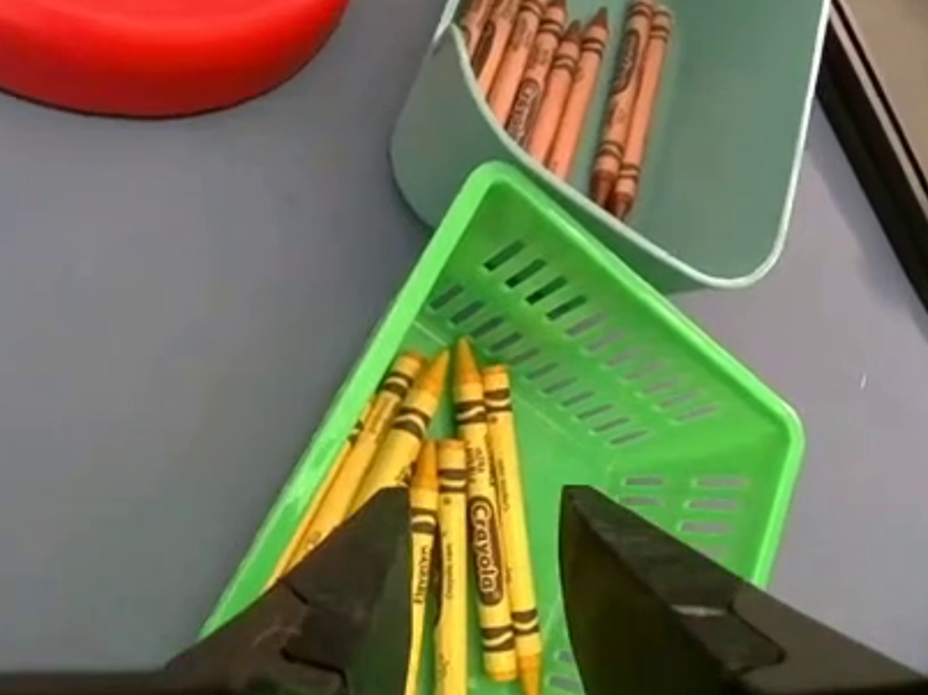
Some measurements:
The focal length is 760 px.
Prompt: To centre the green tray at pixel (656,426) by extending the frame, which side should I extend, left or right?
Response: right

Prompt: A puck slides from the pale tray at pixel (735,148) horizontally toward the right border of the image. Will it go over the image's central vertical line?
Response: no

